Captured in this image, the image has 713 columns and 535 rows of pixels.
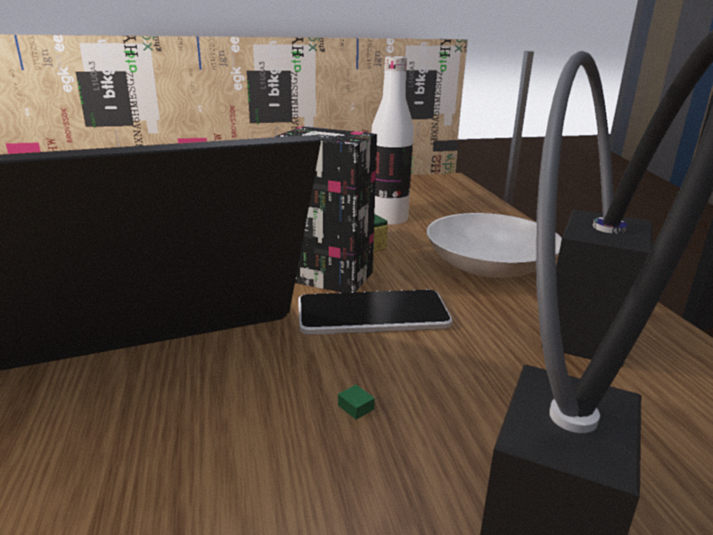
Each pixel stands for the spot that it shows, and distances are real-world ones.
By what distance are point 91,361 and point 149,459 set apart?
0.148 metres

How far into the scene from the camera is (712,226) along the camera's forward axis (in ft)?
6.581

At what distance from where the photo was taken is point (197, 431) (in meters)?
0.412

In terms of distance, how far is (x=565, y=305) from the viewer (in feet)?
1.630

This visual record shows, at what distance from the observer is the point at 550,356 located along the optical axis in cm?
26.9

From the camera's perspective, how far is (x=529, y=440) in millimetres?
273

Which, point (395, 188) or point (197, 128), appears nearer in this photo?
point (395, 188)

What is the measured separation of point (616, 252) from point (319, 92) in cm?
70.5

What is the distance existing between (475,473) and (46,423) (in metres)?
0.318

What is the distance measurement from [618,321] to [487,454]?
0.164m

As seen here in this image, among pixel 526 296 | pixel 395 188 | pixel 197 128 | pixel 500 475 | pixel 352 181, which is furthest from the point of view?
pixel 197 128

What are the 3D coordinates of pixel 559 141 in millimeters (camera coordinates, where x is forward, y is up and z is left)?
(309, 71, -114)

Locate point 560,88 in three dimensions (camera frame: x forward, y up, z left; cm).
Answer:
(34.2, 11.1, -12.6)

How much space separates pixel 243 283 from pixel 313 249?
5.18 inches

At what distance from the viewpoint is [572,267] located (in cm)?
48.1

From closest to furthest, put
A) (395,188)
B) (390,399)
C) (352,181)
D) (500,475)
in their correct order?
(500,475) < (390,399) < (352,181) < (395,188)

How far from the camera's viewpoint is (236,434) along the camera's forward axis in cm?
40.9

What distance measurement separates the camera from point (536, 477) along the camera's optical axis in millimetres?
265

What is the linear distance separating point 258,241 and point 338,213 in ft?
0.471

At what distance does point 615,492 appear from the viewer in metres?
0.249

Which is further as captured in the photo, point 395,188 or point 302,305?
point 395,188

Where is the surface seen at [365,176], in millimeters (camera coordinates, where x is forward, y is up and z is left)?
(586, 96, -10)
